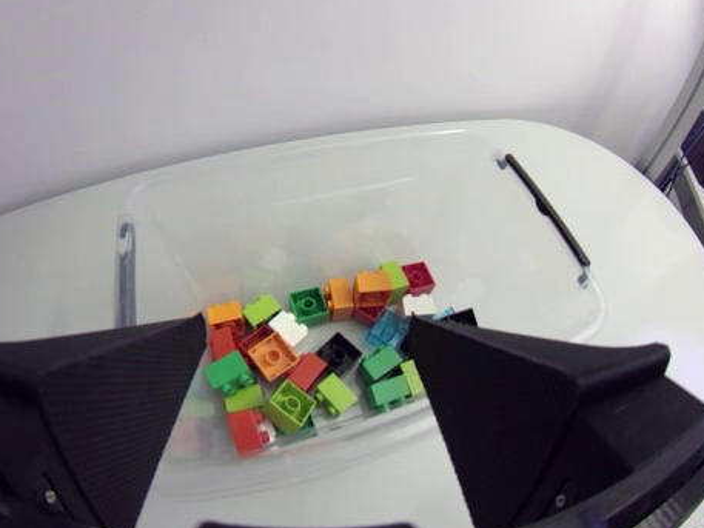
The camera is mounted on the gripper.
camera range gap the loose bricks located at (290, 385) over pixel (157, 364):
18.6 centimetres
pixel (210, 487) depth:
11.4 centimetres
camera range to pixel (85, 262):
33.6 centimetres
larger camera distance pixel (458, 111) or pixel (25, 119):
pixel (458, 111)
pixel (157, 364) distance from the container located at (321, 213):
20.1 centimetres
